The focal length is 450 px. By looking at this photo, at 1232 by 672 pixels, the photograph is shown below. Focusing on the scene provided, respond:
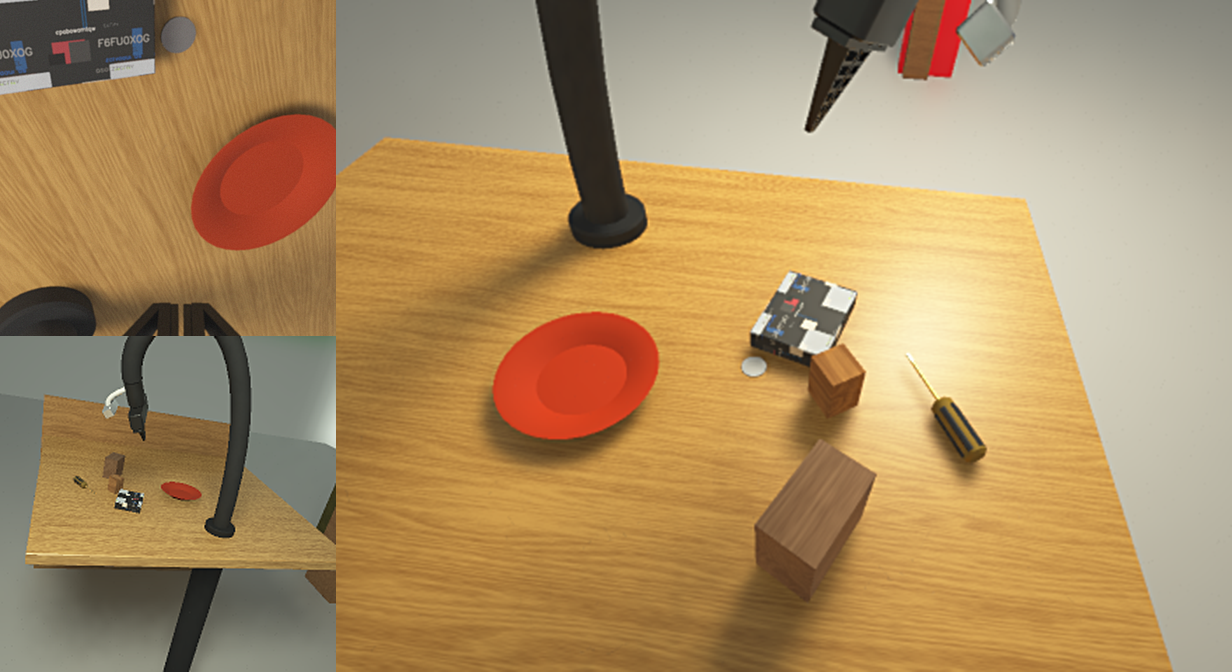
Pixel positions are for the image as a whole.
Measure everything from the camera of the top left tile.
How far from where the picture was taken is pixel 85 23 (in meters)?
0.247

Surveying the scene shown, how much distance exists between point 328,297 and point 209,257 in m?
0.214

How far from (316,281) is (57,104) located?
382mm

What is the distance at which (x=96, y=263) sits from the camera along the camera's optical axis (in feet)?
1.283

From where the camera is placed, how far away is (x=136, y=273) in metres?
0.416

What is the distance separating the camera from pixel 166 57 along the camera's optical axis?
299 mm

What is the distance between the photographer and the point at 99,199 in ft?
1.151

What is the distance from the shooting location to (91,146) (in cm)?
32.0

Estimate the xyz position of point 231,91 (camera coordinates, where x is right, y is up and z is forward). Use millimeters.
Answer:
(47, 56, 332)

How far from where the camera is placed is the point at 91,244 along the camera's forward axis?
377 mm

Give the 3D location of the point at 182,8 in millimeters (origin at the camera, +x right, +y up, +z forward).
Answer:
(9, 99, 283)

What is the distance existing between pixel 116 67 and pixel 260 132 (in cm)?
13.2

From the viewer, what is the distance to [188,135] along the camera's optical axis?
13.46 inches
